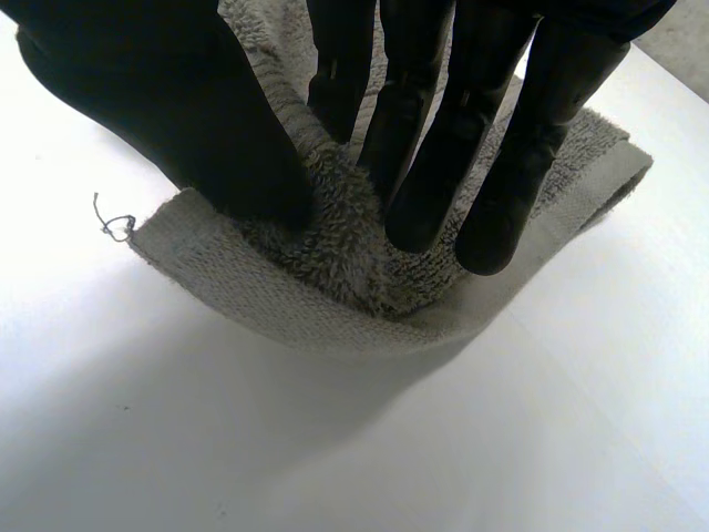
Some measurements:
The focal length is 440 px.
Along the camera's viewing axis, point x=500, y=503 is 14.5 centimetres out.
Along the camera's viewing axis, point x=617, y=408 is 18.3 centimetres out.
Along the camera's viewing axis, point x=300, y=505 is 12.6 centimetres out.
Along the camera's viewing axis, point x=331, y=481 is 13.2 centimetres out.
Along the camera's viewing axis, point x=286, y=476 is 12.9 centimetres out.
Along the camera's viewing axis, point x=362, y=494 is 13.3 centimetres out.
